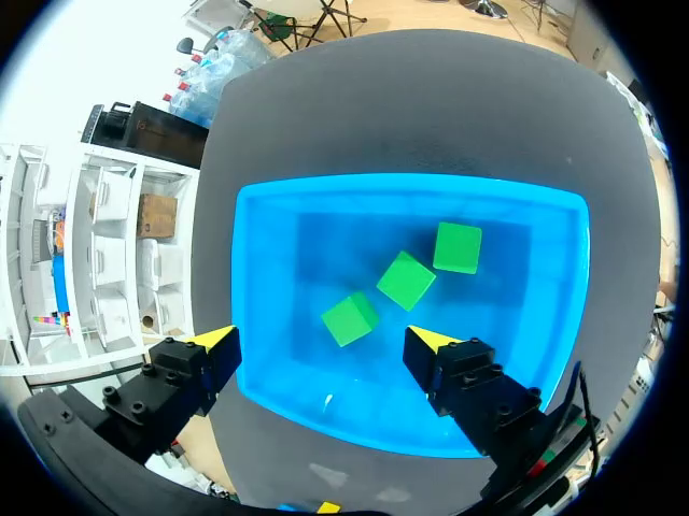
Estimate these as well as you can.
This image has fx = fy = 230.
**What distance is the spot at pixel (396,206) from the camera at? Don't use digits.**
Fifteen centimetres

**Under 70 centimetres from the camera, the spot at pixel (231,155)? Return a boolean.**
True

**i need the depth for the spot at pixel (300,270)
Don't use digits.**
Twenty-one centimetres

**How far is the spot at pixel (221,162) from where the picture was taken? Don't use digits.**
Twenty-eight centimetres

**For the log: distance between the spot at pixel (221,162) and the spot at pixel (396,206)? Don't use digits.**
Twenty-five centimetres

